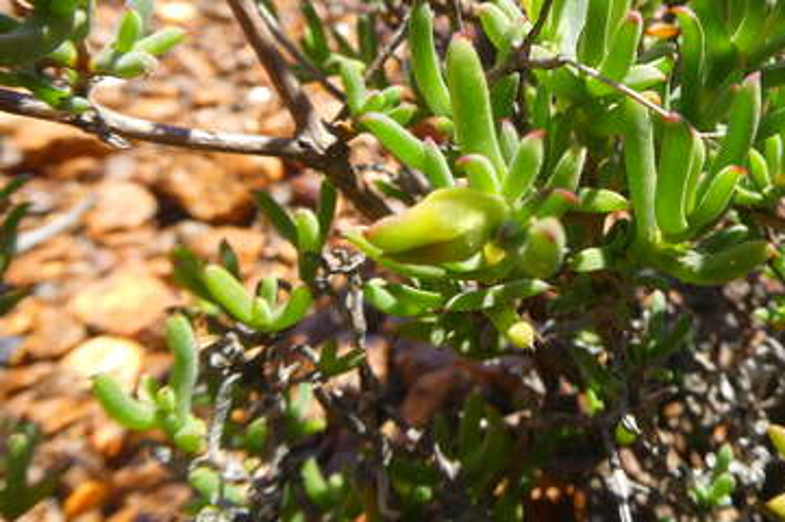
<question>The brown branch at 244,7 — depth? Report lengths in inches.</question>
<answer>7.3 in</answer>
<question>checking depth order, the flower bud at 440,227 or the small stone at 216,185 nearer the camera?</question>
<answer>the flower bud</answer>
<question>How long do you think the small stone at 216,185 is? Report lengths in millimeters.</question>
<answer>35 mm</answer>
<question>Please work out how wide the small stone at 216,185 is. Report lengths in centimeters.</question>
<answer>2.0 cm</answer>
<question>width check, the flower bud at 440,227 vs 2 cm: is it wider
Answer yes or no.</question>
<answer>no</answer>
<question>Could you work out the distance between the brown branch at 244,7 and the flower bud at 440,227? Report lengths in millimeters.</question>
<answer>87 mm</answer>
